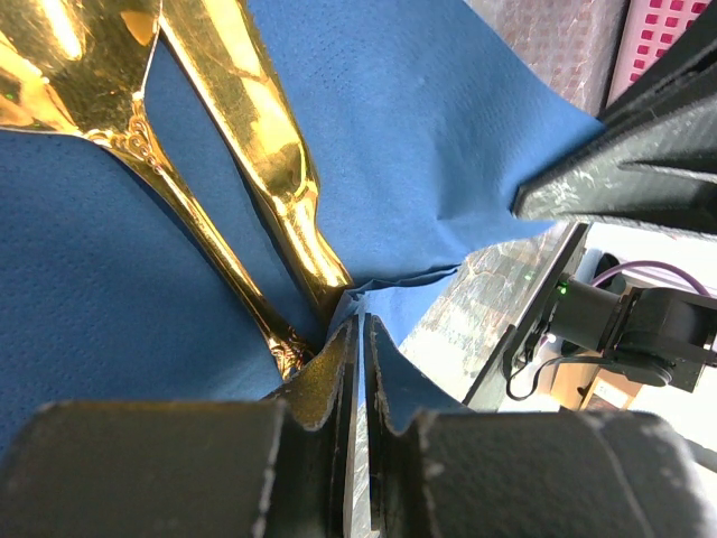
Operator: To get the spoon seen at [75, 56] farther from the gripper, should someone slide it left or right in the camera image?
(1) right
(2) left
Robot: 2
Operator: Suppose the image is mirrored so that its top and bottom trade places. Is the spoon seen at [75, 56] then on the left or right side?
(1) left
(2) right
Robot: 1
